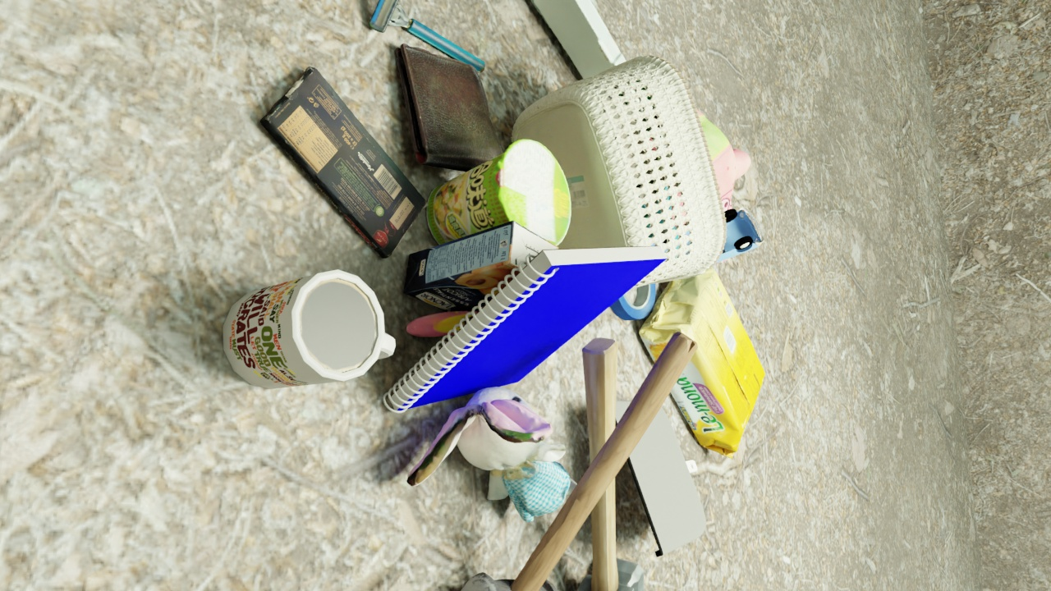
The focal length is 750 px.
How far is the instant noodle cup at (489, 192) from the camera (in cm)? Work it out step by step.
Opposite edges: (427, 200), (571, 199)
Actual size ≈ 13.2 cm
Size in the image = √((571 - 427)² + (200 - 199)²) = 144 px
Distance = focal length · actual size / size in the image = 750 · 13.2 / 144 = 68.8 cm
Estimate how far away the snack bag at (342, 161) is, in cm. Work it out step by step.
Opposite edges: (285, 93), (404, 235)
Actual size ≈ 15.4 cm
Size in the image = √((404 - 285)² + (235 - 93)²) = 185 px
Distance = focal length · actual size / size in the image = 750 · 15.4 / 185 = 62.4 cm
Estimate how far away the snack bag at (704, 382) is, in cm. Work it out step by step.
Opposite edges: (665, 286), (742, 435)
Actual size ≈ 22.7 cm
Size in the image = √((742 - 665)² + (435 - 286)²) = 168 px
Distance = focal length · actual size / size in the image = 750 · 22.7 / 168 = 101.3 cm
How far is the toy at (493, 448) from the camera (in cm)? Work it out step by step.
Opposite edges: (443, 423), (563, 504)
Actual size ≈ 13.2 cm
Size in the image = √((563 - 443)² + (504 - 423)²) = 145 px
Distance = focal length · actual size / size in the image = 750 · 13.2 / 145 = 68.3 cm
